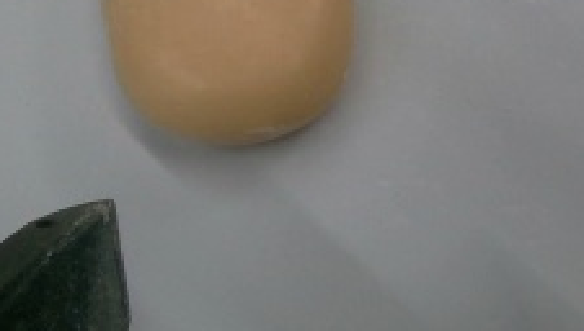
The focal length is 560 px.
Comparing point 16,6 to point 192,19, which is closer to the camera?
point 192,19

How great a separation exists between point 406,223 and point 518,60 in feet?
0.166

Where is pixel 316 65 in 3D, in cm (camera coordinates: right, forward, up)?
(0.6, 12.1, 2.1)

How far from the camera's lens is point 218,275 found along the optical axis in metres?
0.127

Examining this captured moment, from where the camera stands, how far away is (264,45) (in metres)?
0.119

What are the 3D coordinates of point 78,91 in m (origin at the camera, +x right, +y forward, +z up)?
(-0.052, 0.145, 0.018)

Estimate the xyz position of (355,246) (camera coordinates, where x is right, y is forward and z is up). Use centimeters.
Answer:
(1.5, 12.6, -1.8)

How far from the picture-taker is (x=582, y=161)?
0.413 feet

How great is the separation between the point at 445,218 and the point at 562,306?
0.032 meters

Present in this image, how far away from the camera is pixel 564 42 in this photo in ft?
0.446

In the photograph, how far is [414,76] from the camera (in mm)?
137

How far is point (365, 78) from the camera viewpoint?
0.138 m

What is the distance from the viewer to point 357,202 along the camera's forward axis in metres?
0.129

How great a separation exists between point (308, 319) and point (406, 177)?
0.039 metres

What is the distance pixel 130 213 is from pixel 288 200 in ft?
0.120

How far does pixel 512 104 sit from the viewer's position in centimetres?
13.2

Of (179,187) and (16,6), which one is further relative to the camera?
(16,6)

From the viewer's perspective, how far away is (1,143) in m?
0.143

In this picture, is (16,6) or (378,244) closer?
(378,244)
